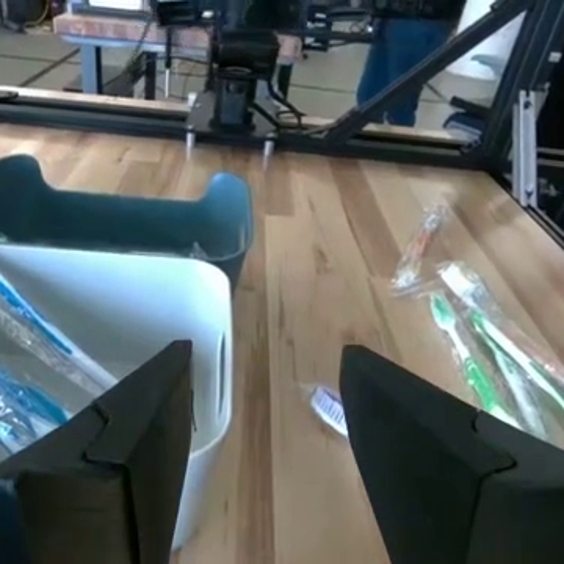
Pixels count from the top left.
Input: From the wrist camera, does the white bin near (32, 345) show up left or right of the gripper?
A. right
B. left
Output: B
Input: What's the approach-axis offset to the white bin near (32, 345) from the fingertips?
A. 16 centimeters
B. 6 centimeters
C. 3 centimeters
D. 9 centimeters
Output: A
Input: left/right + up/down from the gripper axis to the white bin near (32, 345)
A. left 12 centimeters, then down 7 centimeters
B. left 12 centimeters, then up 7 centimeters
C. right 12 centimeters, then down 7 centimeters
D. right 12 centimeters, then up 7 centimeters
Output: A
